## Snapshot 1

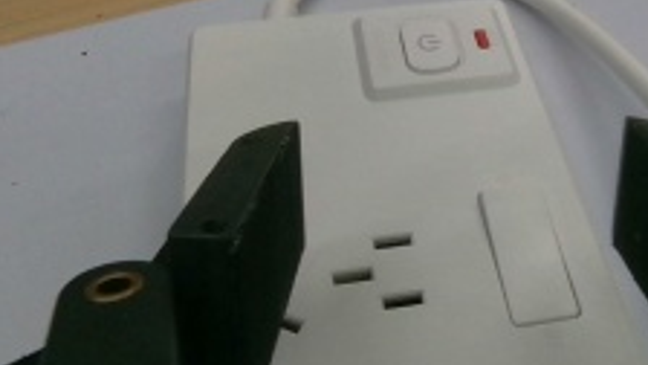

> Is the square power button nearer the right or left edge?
right
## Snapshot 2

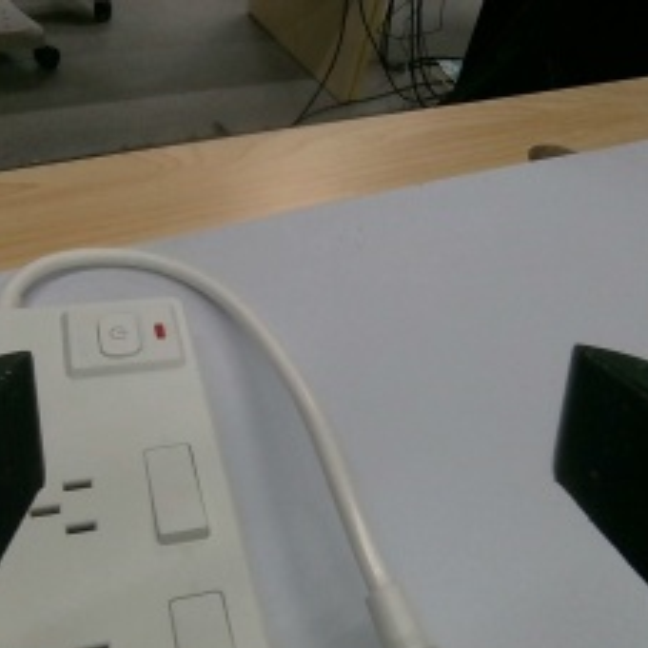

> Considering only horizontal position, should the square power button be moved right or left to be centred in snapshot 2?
right
